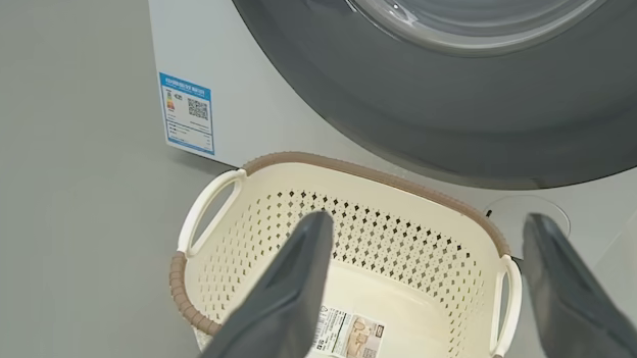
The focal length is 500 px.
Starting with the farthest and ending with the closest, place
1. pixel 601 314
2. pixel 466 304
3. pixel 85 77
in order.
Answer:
pixel 85 77
pixel 466 304
pixel 601 314

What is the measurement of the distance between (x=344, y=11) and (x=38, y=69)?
0.597 m

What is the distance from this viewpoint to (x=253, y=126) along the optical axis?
0.633 m

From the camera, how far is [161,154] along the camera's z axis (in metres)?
0.742

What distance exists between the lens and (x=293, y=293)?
9.2 cm

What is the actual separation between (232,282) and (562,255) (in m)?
0.499

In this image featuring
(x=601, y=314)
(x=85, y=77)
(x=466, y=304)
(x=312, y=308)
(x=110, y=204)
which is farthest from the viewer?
(x=85, y=77)

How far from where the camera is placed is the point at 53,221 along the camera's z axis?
2.119 ft

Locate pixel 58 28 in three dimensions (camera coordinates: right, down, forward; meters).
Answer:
(-0.441, -0.262, 0.946)

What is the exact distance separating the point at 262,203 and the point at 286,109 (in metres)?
0.113

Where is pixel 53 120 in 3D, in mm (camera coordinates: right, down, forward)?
(-361, -82, 770)

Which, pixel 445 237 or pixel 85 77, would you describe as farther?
pixel 85 77

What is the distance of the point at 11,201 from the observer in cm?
66.1

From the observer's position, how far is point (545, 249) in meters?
0.086

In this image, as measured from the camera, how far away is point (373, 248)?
592 millimetres

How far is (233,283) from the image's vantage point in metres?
0.560

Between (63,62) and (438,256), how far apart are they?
67.7cm

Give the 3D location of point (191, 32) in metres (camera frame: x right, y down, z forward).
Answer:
(-0.135, -0.160, 0.573)

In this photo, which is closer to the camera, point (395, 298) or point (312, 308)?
point (312, 308)

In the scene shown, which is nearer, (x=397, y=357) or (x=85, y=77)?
(x=397, y=357)

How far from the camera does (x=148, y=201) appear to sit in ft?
2.222

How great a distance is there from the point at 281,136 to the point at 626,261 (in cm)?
52.7

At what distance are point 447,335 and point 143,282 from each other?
33.8 cm
